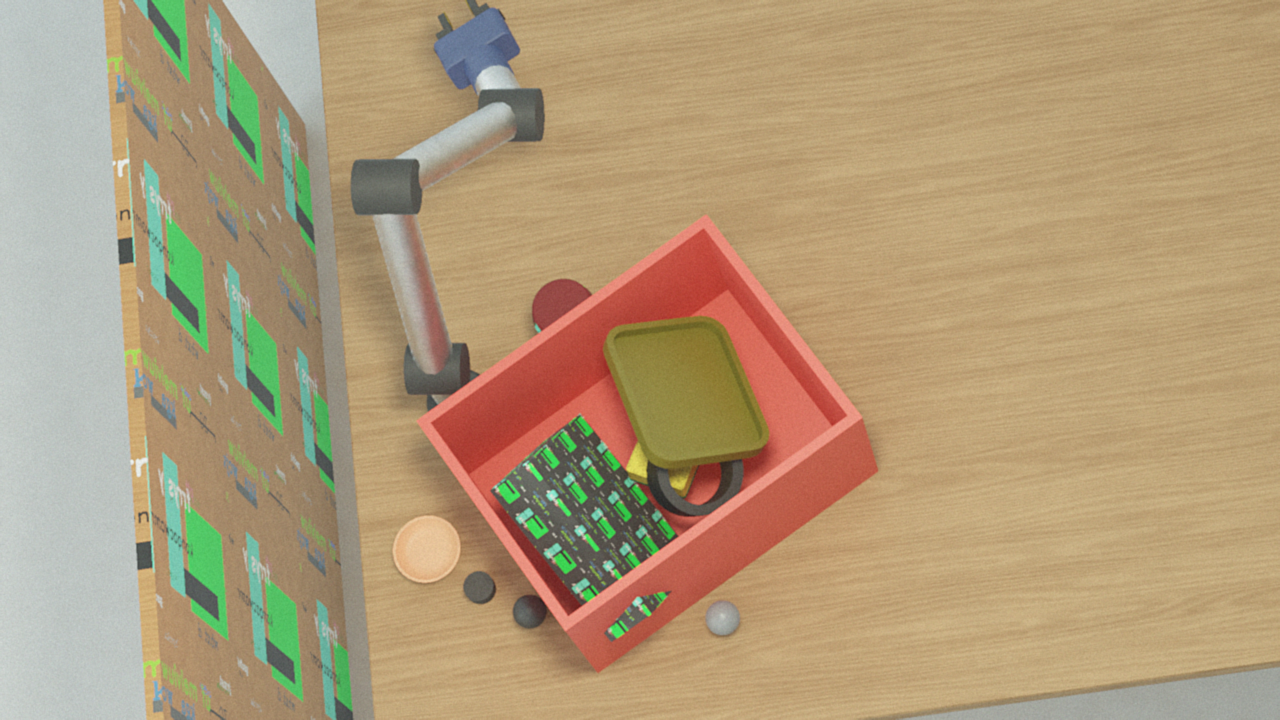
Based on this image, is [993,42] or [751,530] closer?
[751,530]

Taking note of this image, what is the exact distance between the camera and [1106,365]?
3.790 metres

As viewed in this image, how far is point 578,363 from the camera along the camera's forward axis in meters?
3.786

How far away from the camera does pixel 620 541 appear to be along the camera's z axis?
365.9 centimetres

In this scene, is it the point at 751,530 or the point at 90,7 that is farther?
the point at 90,7

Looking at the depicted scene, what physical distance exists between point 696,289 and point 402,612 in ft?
1.676

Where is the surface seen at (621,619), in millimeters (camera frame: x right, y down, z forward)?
(-21, 289, 3640)

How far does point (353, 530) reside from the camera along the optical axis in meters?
4.772

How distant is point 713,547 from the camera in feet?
11.952

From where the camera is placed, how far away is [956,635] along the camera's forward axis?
3.721 m

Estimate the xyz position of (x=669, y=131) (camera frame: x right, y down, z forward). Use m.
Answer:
(0.036, -0.277, 3.960)

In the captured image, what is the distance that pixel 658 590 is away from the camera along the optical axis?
3649 millimetres

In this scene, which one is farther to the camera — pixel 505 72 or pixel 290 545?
pixel 290 545

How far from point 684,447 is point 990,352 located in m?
0.414

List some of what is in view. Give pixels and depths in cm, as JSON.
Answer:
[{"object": "box", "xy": [586, 517], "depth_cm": 363.6}, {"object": "tray", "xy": [685, 391], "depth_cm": 368.6}]

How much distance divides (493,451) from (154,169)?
0.571 meters

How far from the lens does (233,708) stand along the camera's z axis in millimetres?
4012

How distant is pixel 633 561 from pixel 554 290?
340mm
